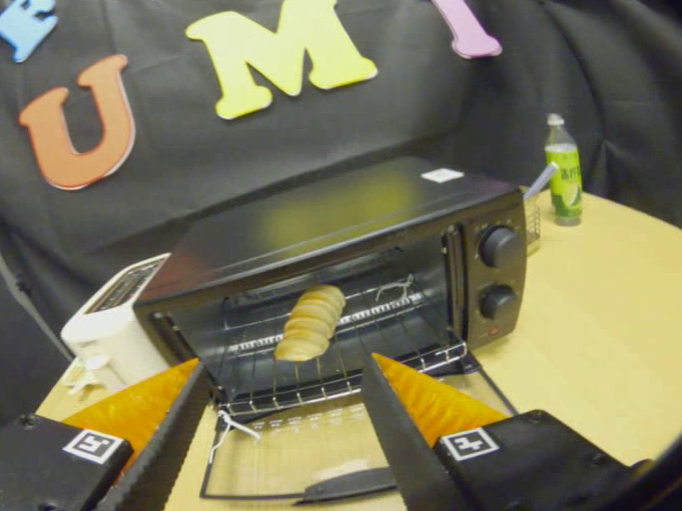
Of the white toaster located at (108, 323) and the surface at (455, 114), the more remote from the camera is the surface at (455, 114).
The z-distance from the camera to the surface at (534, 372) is 25 centimetres.
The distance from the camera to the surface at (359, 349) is 32 centimetres.
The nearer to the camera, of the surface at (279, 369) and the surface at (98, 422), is the surface at (98, 422).
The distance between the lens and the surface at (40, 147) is 44 centimetres.
